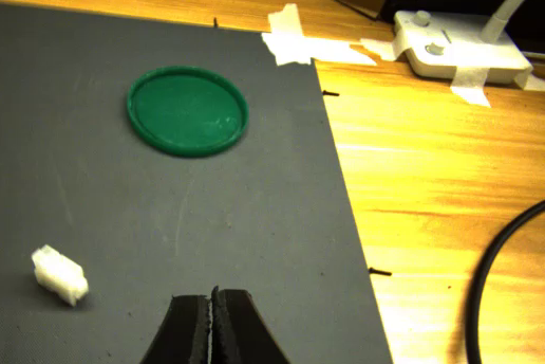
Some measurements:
In this picture, how far from the camera is the dark-green lid?

From the viewpoint of this photo, the dark-green lid is 421 mm away.

Width of the dark-green lid please.

The estimated width of the dark-green lid is 77 mm.

How far are the dark-green lid at [187, 110] and the tiny white terminal at [58, 276] from each other?

Straight-line distance, the dark-green lid to the tiny white terminal: 166 mm.

